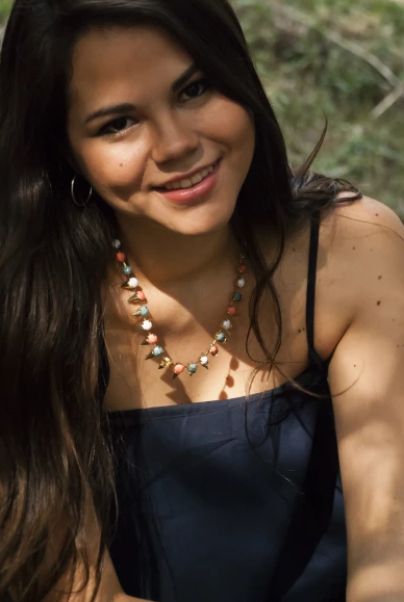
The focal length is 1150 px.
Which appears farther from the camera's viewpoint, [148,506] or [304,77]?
[304,77]

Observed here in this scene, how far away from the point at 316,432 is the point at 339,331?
0.76ft

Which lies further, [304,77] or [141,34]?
[304,77]

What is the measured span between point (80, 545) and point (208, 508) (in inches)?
11.5

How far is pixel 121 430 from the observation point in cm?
227

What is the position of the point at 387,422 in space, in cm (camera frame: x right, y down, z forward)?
(35, 23, 219)

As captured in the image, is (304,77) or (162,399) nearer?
(162,399)

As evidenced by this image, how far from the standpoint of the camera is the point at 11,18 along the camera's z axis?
6.84ft

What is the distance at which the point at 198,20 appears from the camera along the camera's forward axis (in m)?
2.02

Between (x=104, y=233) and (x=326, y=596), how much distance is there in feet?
2.82

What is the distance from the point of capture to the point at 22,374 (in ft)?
6.89

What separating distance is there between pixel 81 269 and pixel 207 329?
0.30 m

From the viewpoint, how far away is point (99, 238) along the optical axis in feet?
7.38

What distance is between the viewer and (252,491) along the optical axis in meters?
2.29

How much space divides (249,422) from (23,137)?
70 cm

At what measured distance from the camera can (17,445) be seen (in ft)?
6.92

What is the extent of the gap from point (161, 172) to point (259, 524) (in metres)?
0.75

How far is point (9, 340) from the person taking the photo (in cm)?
207

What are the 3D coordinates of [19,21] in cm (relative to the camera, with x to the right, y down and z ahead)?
(-33, -50, 206)

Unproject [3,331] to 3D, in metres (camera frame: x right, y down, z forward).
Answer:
(-0.36, 0.05, 2.08)

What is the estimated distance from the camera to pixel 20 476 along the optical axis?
6.86ft
